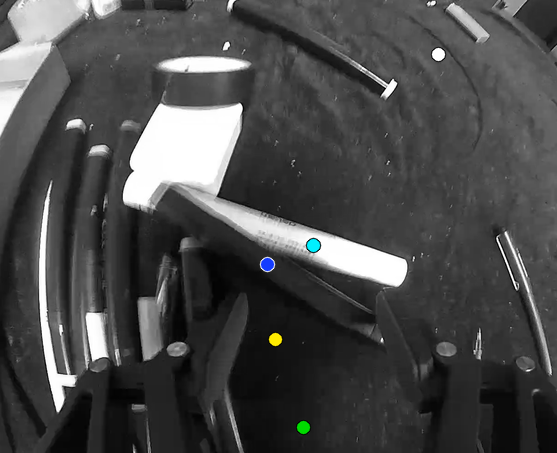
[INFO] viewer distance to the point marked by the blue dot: 11 centimetres
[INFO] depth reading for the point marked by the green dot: 11 centimetres
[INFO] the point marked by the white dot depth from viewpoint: 22 centimetres
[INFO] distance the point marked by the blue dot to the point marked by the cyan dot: 3 centimetres
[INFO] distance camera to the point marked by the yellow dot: 13 centimetres
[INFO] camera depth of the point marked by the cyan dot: 13 centimetres
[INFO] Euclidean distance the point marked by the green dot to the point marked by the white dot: 33 centimetres
